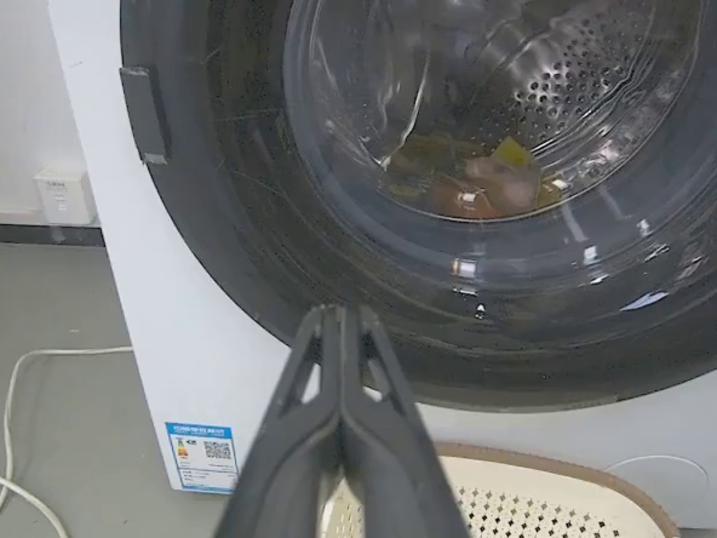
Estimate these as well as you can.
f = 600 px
Q1. Compute the depth of pixel (x=39, y=361) in camera coordinates.
A1. 0.883 meters

Q2. Which is the more faraway one, pixel (x=567, y=50) or pixel (x=130, y=405)?
A2. pixel (x=130, y=405)

Q3. Hey, which is nearer the camera, pixel (x=532, y=448) or pixel (x=687, y=41)?
A3. pixel (x=687, y=41)

Q4. Estimate the distance from the camera to pixel (x=205, y=47).
A4. 0.365 meters

Q5. Guess how far pixel (x=80, y=23) is from the lens.
A5. 0.383 meters

